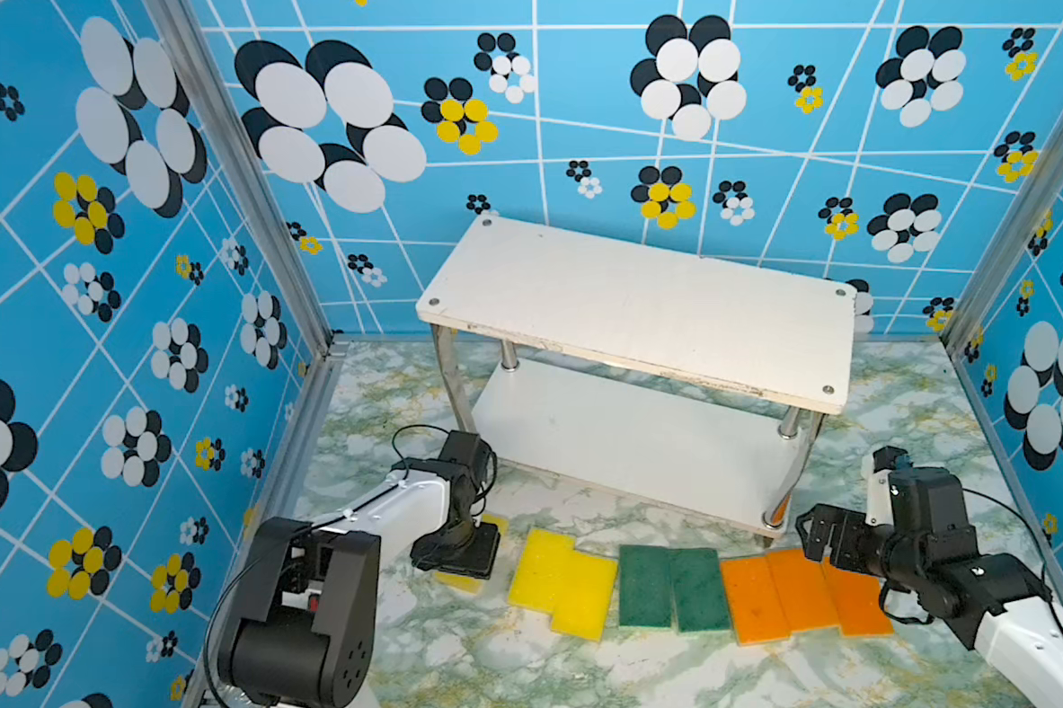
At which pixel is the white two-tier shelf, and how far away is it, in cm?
(701, 403), 105.9 cm
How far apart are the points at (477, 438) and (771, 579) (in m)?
0.447
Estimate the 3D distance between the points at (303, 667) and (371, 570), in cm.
7.8
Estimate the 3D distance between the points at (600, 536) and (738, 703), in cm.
29.3
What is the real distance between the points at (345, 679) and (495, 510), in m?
0.531
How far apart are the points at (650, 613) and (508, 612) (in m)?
0.194
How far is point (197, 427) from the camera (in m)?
0.903
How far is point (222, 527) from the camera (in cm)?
96.4
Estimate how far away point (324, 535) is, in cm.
51.8
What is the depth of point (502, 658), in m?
0.867
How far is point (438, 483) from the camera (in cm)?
66.9
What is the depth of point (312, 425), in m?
1.133
